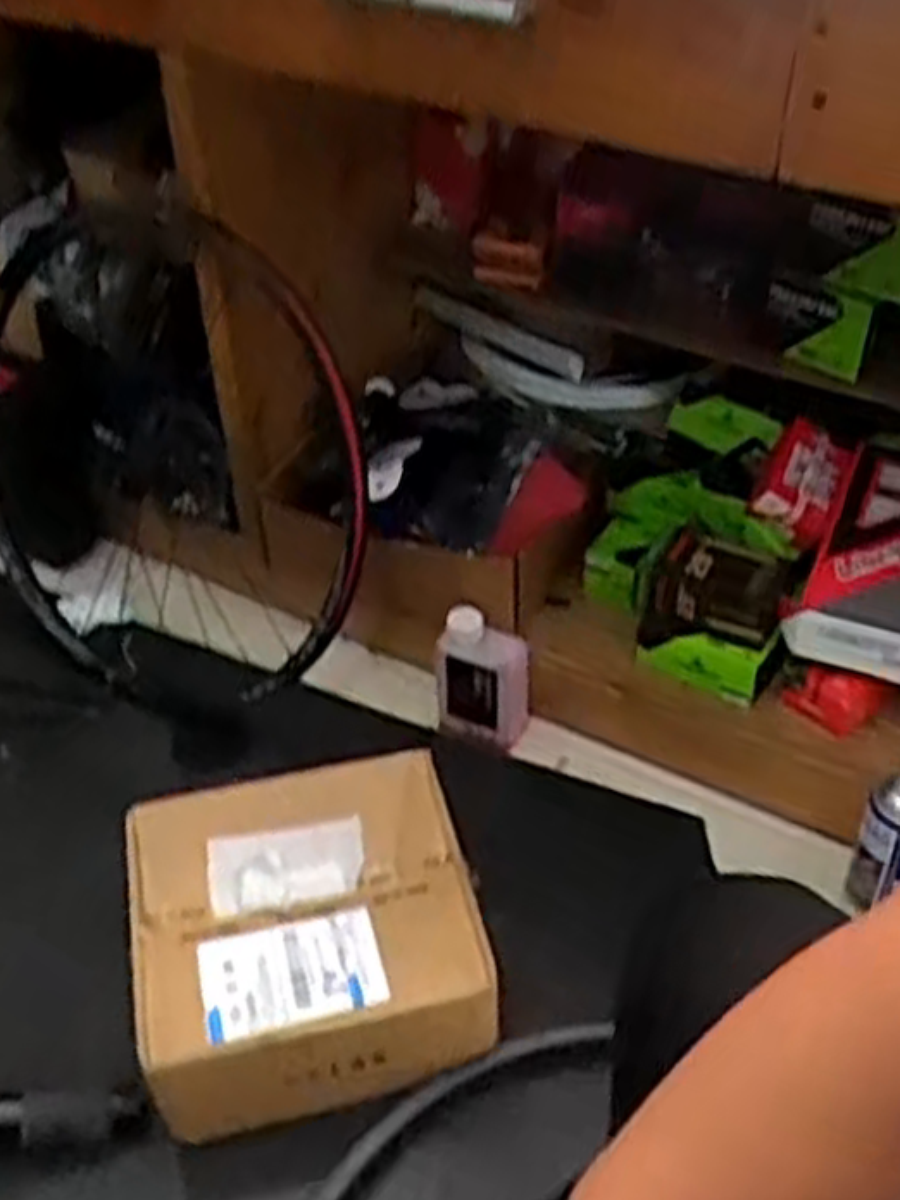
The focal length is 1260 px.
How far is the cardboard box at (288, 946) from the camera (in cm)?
106.0
